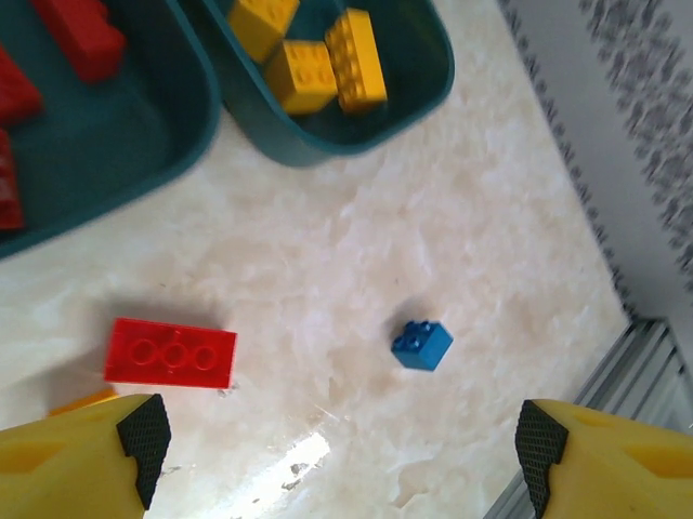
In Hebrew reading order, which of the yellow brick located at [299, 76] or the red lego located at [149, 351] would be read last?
the red lego
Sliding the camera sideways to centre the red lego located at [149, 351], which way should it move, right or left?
left
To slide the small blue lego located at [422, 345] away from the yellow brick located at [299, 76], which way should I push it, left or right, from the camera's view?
right
